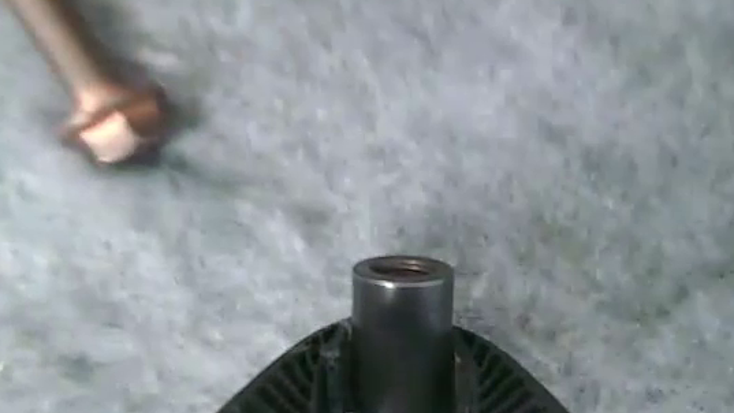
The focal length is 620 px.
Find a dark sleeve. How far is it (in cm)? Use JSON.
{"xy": [399, 354], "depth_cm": 11.0}
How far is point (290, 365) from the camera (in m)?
0.108
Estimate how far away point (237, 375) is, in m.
0.140
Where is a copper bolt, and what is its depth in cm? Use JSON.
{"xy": [112, 125], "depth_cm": 11.3}
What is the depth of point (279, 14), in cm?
12.2
